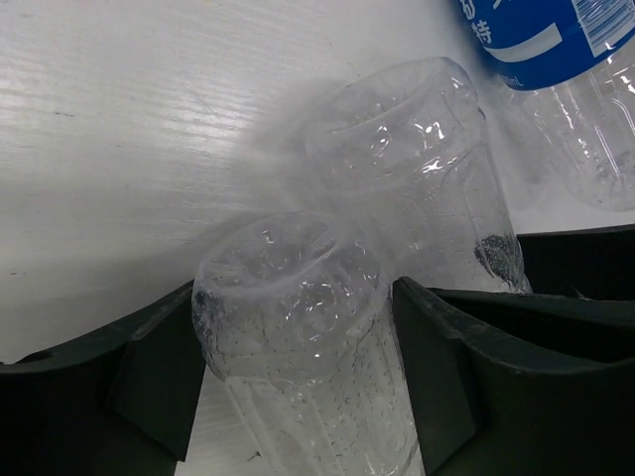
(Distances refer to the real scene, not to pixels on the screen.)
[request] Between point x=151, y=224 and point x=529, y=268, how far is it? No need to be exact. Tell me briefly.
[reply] About 17 cm apart.
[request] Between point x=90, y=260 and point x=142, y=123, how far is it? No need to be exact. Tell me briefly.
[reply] About 5 cm apart.
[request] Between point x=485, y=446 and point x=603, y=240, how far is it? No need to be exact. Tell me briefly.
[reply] About 13 cm apart.
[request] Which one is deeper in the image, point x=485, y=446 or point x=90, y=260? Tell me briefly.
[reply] The more distant is point x=90, y=260.
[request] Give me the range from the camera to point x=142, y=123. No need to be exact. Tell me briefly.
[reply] 13 cm or so.
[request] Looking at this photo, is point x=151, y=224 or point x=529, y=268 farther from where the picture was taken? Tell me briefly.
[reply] The farther one is point x=529, y=268.
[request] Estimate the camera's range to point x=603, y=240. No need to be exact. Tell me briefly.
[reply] I'd say 16 cm.
